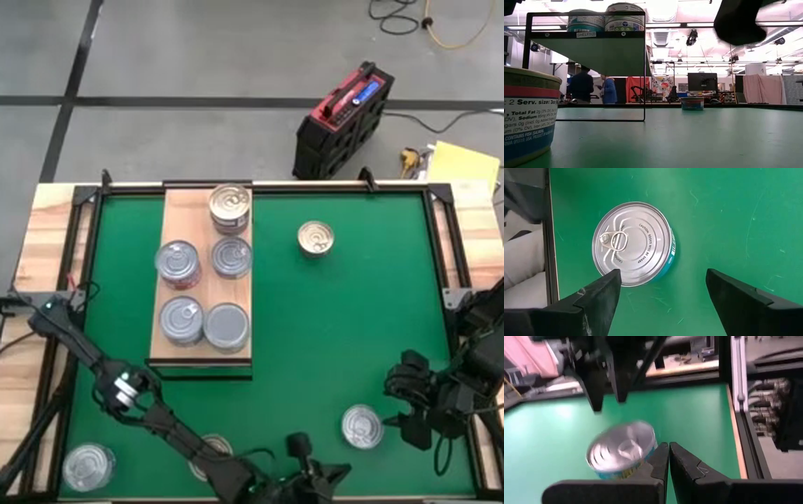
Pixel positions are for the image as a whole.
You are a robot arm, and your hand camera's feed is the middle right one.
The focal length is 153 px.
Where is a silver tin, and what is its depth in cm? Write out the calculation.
Pixel: (632, 242)
Edge pixels: (593, 259), (671, 228)
Apparent span = √((671 - 593)² + (259 - 228)²) = 84 px
Real span ≈ 8.9 cm
Depth = focal length · real span / apparent span = 153 · 8.9 / 84 = 16.2 cm
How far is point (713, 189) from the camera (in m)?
0.169
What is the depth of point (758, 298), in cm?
6.4
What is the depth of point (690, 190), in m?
0.177
